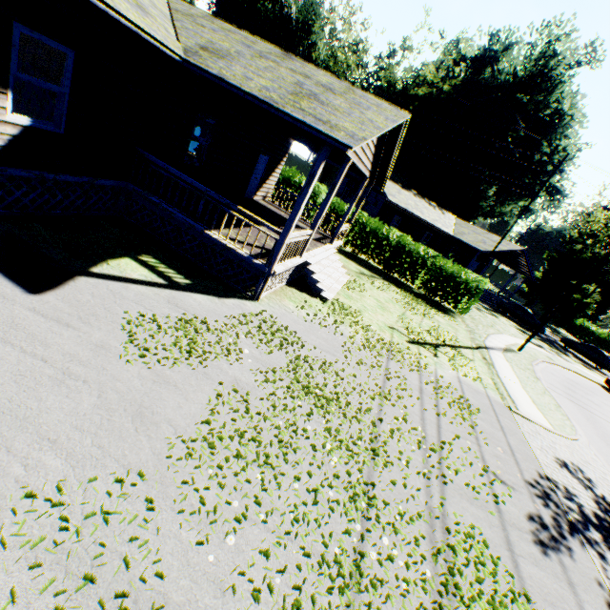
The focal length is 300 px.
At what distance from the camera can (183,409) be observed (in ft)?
14.9

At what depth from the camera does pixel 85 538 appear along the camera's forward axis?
2.87m

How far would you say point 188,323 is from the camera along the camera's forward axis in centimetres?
631

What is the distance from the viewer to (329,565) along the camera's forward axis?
11.9 feet

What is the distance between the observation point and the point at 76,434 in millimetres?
3598

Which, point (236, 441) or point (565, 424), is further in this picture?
point (565, 424)

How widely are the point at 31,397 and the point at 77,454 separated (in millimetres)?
980

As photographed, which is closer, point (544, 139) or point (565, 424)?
point (565, 424)

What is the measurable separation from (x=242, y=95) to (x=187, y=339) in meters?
5.37

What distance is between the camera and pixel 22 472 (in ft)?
10.1

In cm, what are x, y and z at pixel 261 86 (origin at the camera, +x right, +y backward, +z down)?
(-101, -714, -512)

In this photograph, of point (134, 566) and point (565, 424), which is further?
point (565, 424)

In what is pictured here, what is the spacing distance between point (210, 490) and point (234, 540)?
0.62 m

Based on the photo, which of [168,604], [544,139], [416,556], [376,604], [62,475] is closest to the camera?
[168,604]

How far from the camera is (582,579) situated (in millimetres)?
5391

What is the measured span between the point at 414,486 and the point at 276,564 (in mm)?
3008

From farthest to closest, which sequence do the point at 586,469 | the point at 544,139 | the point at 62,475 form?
the point at 544,139 > the point at 586,469 > the point at 62,475

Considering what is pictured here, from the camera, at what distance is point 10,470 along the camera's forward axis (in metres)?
3.04

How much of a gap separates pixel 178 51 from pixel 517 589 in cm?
1167

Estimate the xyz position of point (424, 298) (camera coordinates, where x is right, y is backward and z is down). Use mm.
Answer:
(7807, -19906, -404)

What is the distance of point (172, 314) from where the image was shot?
6.37m

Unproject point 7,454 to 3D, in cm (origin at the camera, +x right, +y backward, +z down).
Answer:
(-306, -314, 153)

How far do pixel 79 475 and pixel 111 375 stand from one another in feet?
4.93
